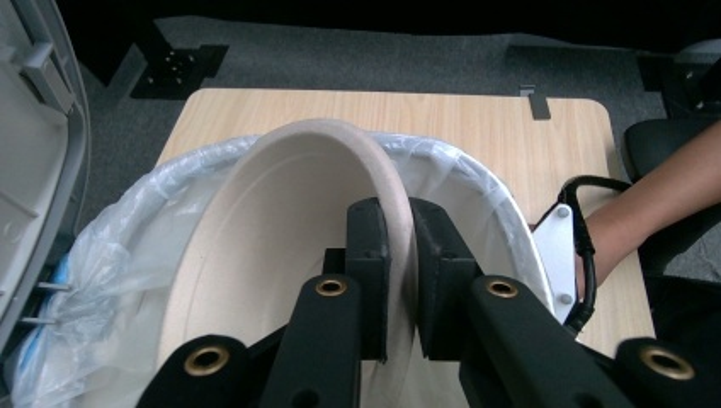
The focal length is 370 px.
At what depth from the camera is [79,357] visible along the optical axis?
0.507 feet

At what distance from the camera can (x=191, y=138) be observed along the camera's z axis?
0.528m

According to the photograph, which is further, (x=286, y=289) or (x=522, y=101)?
(x=522, y=101)

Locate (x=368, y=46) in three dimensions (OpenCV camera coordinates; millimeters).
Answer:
(40, -658, 1542)

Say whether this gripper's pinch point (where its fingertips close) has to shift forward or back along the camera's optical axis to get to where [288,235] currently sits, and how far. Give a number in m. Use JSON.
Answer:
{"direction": "forward", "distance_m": 0.064}

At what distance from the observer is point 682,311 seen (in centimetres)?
43.3

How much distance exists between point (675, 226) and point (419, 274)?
570mm

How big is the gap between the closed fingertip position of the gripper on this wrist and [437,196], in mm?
93

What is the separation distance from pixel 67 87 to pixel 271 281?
0.118 meters

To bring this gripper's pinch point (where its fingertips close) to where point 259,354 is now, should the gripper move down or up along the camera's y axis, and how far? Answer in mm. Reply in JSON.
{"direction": "down", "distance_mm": 20}

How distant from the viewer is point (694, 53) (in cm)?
129.6

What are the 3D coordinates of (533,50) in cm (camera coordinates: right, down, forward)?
(68.0, -59.7, 142.6)

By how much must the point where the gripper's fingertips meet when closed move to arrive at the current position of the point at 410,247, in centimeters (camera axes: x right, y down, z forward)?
(0.2, 0.4, -2.4)

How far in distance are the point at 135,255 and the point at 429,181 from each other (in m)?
0.153

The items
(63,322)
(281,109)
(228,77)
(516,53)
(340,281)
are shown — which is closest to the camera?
(340,281)

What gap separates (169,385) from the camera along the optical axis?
53 mm

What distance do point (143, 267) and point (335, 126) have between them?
0.406 feet

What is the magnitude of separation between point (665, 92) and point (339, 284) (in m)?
1.631

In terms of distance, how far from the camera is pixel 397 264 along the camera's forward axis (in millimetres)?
86

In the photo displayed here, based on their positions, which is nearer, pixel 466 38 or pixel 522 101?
pixel 522 101

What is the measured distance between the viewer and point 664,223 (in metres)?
0.323

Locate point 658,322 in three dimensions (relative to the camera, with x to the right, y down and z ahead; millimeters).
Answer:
(361, 143, 439)

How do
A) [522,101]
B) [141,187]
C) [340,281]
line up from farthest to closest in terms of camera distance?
[522,101]
[141,187]
[340,281]

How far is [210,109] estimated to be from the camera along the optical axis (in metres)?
0.551

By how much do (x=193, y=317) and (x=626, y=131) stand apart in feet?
1.553

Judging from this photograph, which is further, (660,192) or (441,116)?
(441,116)

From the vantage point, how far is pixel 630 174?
39.8cm
